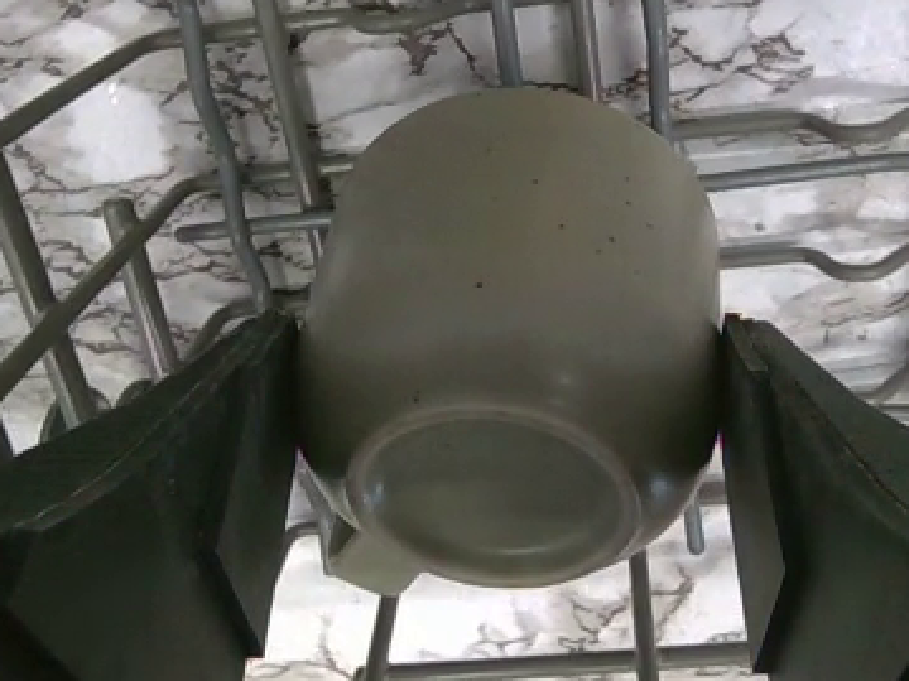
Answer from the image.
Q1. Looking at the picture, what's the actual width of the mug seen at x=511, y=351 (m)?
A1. Roughly 0.056 m.

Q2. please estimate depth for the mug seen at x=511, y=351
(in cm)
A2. Roughly 11.7 cm.

